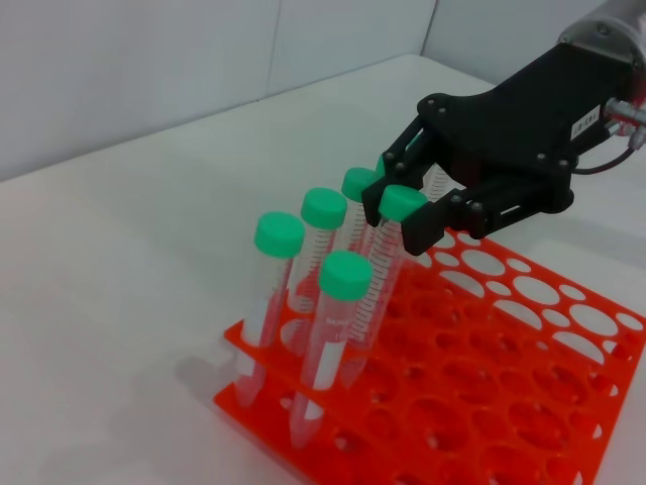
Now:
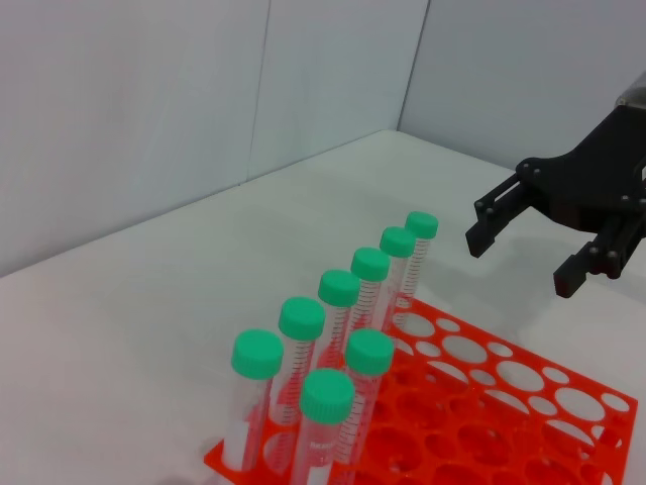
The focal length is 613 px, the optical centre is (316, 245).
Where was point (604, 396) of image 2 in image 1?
[618, 315]
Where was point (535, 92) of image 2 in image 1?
[567, 19]
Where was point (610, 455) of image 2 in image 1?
[620, 367]
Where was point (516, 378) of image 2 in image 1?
[532, 292]
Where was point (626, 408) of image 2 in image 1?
[639, 327]
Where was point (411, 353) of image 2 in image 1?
[429, 261]
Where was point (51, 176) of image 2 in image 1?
[71, 72]
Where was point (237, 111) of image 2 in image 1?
[259, 20]
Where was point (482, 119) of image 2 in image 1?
[511, 47]
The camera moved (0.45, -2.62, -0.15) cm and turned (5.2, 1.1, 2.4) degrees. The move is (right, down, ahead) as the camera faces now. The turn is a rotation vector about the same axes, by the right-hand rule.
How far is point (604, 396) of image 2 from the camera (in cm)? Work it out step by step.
Match in image 1: (618, 315)
Lens distortion: small
Corrected for the turn = (618, 315) rotated by (-5.2, -1.1, -2.4) degrees = (611, 359)
Shift in y = 359 - 396 = -37 px
Pixels from centre = 359 - 245 = 114 px
Depth = (focal length * move down - pixels from centre * move ahead) / shift = (613 * (-2.62) - 114 * (-0.15)) / (-37) = (-1606.06 - (-17.1)) / (-37) = -1588.96 / (-37) = 42.9 cm
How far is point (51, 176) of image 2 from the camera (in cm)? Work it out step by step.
Match in image 1: (71, 72)
Lens distortion: small
Corrected for the turn = (71, 72) rotated by (-5.2, -1.1, -2.4) degrees = (57, 140)
Shift in y = 140 - 176 = -36 px
Pixels from centre = 140 - 245 = -105 px
Depth = (focal length * move down - pixels from centre * move ahead) / shift = (613 * (-2.62) - (-105) * (-0.15)) / (-36) = (-1606.06 - 15.75) / (-36) = -1621.81 / (-36) = 45.1 cm
